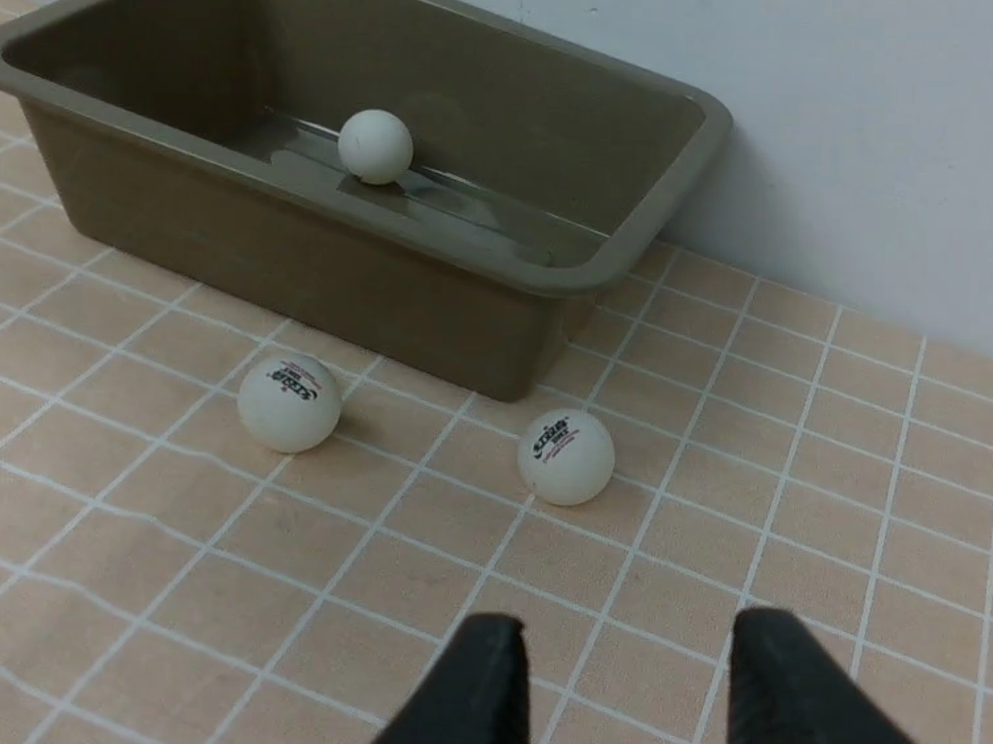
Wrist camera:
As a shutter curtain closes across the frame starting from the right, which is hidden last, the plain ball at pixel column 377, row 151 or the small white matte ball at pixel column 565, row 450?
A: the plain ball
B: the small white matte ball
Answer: A
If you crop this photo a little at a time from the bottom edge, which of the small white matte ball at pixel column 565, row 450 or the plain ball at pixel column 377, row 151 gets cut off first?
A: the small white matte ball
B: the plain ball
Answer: A
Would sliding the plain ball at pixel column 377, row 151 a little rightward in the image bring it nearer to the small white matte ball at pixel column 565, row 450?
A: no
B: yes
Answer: B
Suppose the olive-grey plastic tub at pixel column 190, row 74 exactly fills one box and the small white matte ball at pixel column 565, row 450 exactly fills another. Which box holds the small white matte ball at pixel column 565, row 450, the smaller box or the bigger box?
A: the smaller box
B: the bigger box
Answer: A
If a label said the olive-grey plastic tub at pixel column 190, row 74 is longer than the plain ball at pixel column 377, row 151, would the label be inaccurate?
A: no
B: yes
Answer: A
